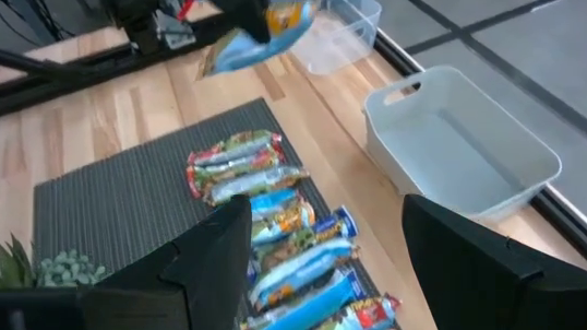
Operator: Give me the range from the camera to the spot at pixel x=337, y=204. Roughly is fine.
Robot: 45 cm
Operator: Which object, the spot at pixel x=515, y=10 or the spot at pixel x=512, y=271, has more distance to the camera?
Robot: The spot at pixel x=515, y=10
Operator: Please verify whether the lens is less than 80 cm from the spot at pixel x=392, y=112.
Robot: Yes
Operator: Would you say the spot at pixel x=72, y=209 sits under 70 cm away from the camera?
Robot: Yes
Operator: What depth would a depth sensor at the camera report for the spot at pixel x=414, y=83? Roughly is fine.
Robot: 48 cm
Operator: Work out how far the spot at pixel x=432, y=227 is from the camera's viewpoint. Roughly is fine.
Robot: 9 cm
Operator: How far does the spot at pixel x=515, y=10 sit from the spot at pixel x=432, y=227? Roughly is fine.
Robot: 253 cm
